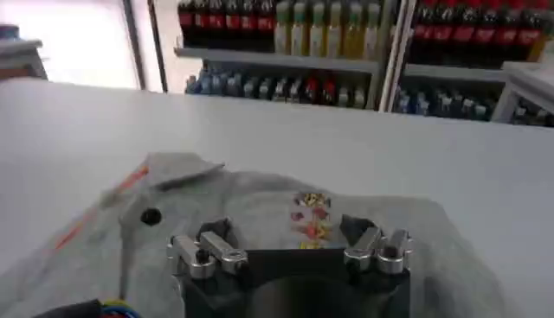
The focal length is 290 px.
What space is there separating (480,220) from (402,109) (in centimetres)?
102.3

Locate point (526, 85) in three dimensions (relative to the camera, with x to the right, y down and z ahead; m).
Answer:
(0.708, -0.226, 0.815)

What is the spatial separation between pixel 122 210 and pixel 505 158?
449 mm

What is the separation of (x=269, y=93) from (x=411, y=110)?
620 millimetres

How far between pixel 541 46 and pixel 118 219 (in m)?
1.39

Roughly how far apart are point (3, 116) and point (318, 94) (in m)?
1.03

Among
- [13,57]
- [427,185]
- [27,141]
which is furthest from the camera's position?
[13,57]

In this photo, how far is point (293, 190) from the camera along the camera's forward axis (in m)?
0.29

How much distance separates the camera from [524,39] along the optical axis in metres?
1.00

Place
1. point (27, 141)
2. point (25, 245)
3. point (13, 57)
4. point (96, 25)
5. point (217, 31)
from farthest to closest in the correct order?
1. point (96, 25)
2. point (217, 31)
3. point (13, 57)
4. point (27, 141)
5. point (25, 245)

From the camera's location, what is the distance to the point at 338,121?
1.473 feet

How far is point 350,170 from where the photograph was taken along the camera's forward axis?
0.33m

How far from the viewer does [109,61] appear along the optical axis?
2138mm

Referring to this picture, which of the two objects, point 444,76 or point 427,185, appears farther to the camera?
point 444,76

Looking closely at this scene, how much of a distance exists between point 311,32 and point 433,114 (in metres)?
0.60

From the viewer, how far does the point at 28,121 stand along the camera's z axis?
0.42m

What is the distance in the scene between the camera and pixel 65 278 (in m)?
0.20

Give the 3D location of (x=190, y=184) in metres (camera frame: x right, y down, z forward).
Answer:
(-0.093, 0.021, 0.298)

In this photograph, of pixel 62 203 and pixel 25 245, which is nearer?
pixel 25 245

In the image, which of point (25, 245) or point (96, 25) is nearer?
point (25, 245)

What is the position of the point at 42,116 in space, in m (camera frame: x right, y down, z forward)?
(-0.368, -0.075, 0.439)

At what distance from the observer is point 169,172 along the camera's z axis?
0.31m

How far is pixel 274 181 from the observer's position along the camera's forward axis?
30.2 cm
